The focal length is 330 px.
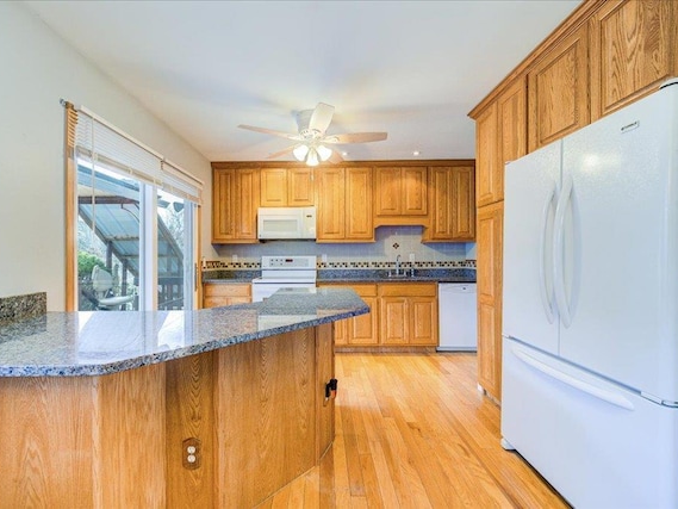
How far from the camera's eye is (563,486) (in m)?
1.51

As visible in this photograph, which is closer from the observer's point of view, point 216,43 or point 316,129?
point 216,43

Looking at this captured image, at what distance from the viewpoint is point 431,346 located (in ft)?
13.1

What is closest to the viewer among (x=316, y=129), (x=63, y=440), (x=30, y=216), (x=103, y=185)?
(x=63, y=440)

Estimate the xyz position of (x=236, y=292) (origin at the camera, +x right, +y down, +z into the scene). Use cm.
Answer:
(-126, 47, 393)

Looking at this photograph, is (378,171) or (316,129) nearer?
(316,129)

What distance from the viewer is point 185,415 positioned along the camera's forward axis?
4.13ft

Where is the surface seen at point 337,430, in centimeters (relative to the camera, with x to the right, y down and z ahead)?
(-1, 116, 214)

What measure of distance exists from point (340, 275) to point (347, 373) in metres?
1.46

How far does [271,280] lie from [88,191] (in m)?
2.28

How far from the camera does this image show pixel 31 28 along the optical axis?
1492mm

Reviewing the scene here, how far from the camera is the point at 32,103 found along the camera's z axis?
1.49 meters

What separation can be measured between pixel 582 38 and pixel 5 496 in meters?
2.95

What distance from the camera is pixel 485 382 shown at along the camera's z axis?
267cm

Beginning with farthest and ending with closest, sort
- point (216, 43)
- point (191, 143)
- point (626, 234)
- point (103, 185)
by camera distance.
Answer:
point (191, 143) > point (103, 185) > point (216, 43) > point (626, 234)

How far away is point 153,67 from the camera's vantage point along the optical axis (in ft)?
6.52

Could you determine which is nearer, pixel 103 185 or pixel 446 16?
pixel 446 16

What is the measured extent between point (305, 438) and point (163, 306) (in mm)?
2102

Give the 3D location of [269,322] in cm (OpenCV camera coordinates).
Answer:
(-27, 26, 124)

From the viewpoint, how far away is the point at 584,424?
4.56 ft

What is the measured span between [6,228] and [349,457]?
80.5 inches

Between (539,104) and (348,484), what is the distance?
2.45 m

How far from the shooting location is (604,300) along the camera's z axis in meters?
1.28
